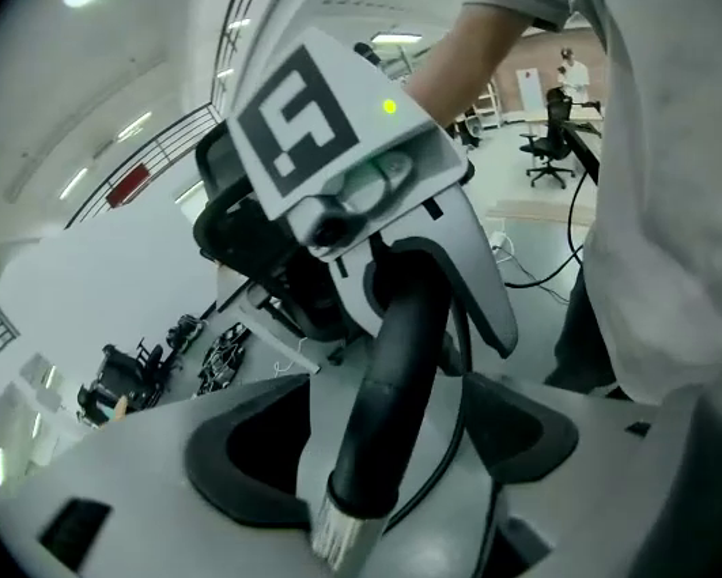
The front-to-back separation from point 473,192 back to point 208,289 is 1.1 m.
The depth of point 506,167 is 2.5 m.
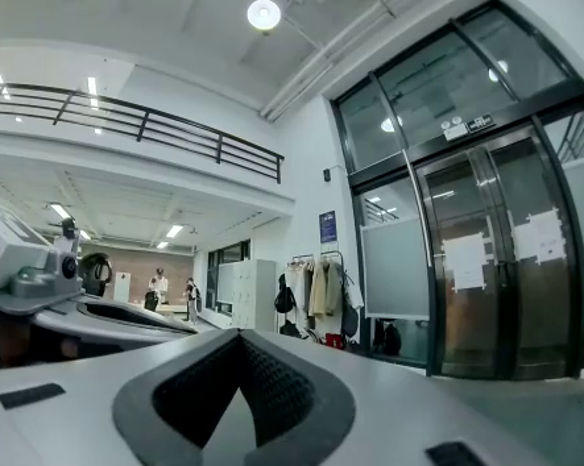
The depth of point 338,281 is 2.5 m.
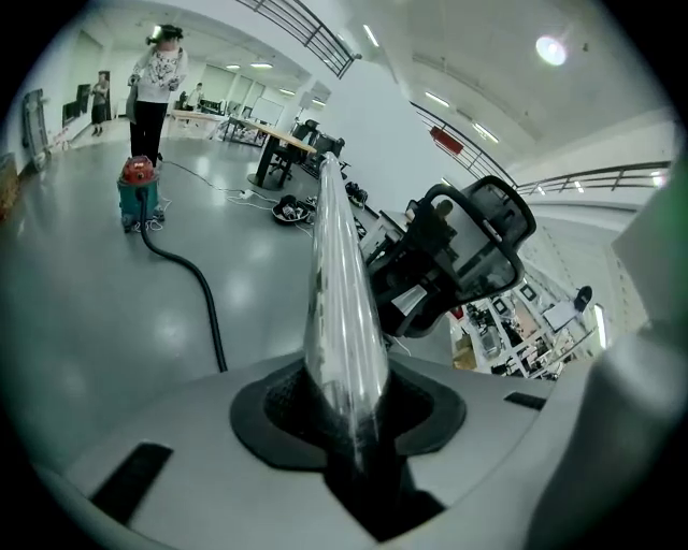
The depth of point 248,194 is 1.7 m.
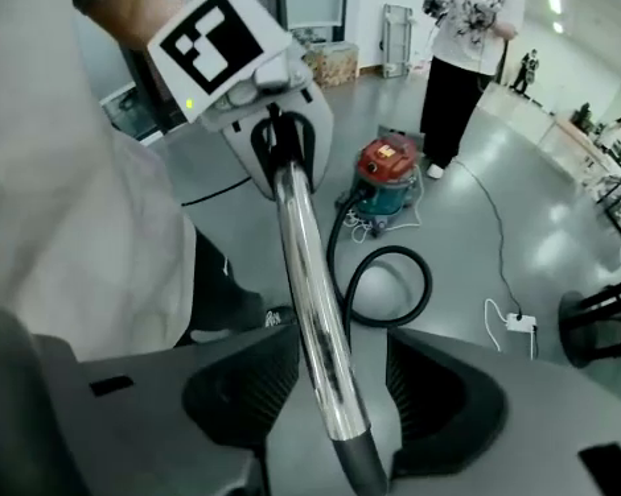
The depth of point 341,132 is 1.6 m.
